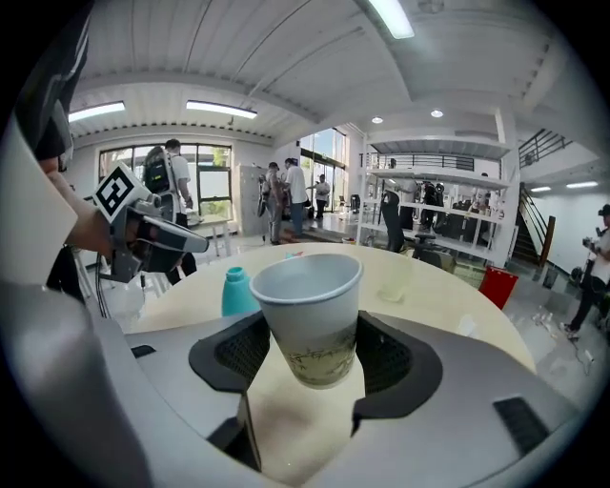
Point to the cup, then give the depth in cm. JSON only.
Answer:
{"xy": [309, 314], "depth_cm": 7.0}

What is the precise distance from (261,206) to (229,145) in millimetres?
2502

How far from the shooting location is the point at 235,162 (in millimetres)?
3448

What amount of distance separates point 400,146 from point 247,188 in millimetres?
3444

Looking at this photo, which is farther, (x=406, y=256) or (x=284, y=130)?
(x=284, y=130)

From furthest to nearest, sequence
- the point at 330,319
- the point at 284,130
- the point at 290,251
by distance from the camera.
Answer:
the point at 284,130 → the point at 290,251 → the point at 330,319

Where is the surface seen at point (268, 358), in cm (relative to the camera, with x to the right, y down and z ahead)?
(-6.9, 18.7, 19.3)

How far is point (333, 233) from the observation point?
3409mm

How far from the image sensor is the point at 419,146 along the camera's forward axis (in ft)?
4.777

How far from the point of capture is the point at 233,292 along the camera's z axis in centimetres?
17.6

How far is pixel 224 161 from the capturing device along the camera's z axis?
3.412 m

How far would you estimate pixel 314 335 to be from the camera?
72mm

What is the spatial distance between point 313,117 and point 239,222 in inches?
124.85

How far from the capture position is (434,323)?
242 millimetres

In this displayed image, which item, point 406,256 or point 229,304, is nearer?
point 229,304

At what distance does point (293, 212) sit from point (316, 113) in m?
2.262

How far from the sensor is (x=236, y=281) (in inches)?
7.11

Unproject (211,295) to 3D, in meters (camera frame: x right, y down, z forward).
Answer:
(-0.266, 0.139, 0.330)
